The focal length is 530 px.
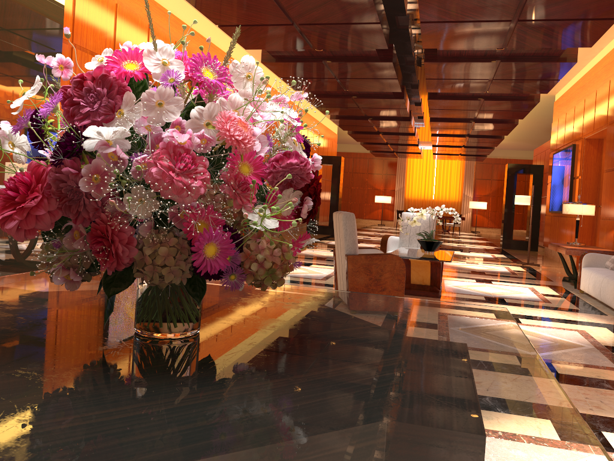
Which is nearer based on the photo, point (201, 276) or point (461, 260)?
point (201, 276)

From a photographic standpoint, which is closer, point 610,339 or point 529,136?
point 610,339

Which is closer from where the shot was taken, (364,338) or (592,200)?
(364,338)

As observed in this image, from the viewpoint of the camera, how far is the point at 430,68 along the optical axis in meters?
8.52

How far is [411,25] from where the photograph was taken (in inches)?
360

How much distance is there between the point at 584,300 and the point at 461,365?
21.9 feet

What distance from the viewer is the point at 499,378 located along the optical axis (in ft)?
3.25

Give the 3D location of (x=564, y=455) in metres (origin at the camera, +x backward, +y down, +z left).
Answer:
(-0.69, 0.32, -0.33)

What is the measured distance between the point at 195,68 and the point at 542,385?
85 cm

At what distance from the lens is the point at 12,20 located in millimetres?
5187

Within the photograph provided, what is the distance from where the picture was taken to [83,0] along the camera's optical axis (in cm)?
623

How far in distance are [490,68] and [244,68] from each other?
8.09 meters

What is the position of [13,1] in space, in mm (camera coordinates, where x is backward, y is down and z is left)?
(-5180, -2023, 2862)

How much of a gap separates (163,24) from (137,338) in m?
7.85

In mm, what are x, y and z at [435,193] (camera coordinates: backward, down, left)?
(-27143, -798, -6570)

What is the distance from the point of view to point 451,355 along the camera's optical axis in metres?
1.13

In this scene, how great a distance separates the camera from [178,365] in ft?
3.11

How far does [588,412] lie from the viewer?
289cm

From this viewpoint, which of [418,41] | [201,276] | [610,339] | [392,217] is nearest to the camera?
[201,276]

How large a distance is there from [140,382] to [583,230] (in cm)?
1136

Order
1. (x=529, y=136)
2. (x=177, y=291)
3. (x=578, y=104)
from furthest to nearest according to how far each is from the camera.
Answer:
(x=529, y=136), (x=578, y=104), (x=177, y=291)

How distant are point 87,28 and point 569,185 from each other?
381 inches

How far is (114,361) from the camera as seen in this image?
0.95m
